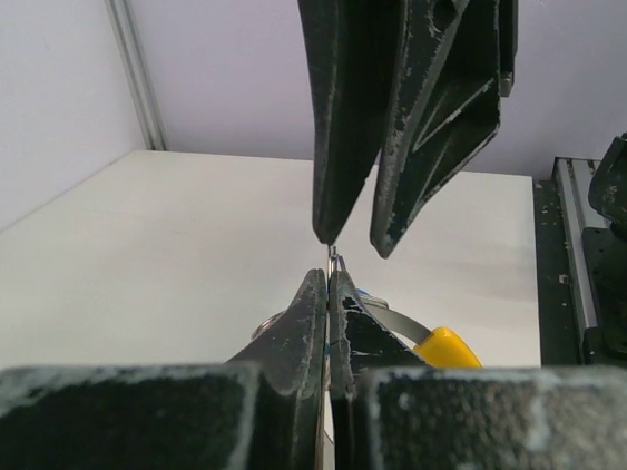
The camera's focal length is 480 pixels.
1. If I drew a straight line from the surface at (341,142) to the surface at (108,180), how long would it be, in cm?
approximately 71.6cm
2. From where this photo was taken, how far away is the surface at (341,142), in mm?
approximately 169mm
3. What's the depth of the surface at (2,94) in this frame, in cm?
approximately 65.9cm
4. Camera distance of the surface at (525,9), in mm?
approximately 629mm
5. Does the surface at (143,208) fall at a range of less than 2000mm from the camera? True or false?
true
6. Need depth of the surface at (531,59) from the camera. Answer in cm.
approximately 65.8cm
